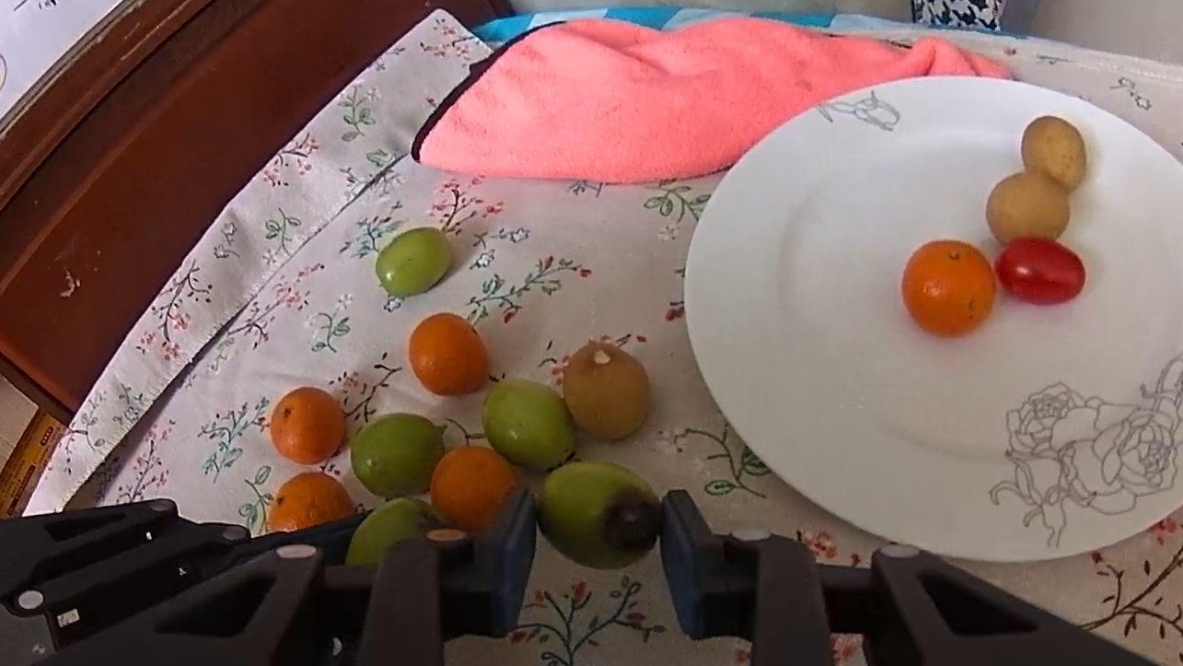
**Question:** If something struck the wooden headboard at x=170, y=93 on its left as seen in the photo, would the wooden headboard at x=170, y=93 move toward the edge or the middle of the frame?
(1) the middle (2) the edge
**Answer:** 1

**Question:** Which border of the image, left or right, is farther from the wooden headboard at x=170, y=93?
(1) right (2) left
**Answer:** 1

